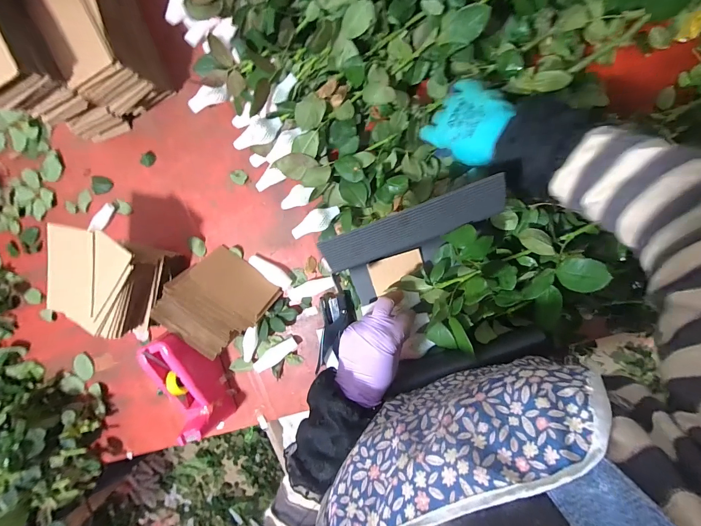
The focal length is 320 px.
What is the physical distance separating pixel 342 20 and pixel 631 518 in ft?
1.802

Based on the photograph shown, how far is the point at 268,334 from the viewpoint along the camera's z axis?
1.942 ft

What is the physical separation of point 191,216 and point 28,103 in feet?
0.851

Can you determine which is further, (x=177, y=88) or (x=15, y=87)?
(x=177, y=88)

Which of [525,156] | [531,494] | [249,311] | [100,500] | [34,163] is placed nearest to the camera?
[531,494]

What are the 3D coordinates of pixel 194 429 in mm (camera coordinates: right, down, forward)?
(-265, 283, 539)

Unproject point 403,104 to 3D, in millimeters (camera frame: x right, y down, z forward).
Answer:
(78, -232, 463)

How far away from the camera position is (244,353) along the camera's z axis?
0.601 meters

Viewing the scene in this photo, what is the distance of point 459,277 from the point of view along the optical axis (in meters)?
0.438

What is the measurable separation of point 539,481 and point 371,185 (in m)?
0.393

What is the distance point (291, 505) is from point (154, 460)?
1.712m

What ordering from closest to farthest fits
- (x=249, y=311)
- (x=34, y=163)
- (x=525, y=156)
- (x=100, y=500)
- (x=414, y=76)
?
(x=525, y=156), (x=414, y=76), (x=249, y=311), (x=34, y=163), (x=100, y=500)

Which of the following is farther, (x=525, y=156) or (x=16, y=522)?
(x=16, y=522)

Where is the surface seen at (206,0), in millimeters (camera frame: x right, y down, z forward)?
(-198, -359, 433)

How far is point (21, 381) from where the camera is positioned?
0.649 m

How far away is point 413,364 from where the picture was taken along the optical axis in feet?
1.433

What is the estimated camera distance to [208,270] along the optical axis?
0.560 metres

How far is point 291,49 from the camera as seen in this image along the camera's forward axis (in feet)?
1.639

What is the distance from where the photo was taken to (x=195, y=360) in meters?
0.576

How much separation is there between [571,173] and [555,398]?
226mm

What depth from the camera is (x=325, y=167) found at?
20.24 inches

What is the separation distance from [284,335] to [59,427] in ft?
1.511

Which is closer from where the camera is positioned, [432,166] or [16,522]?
[432,166]
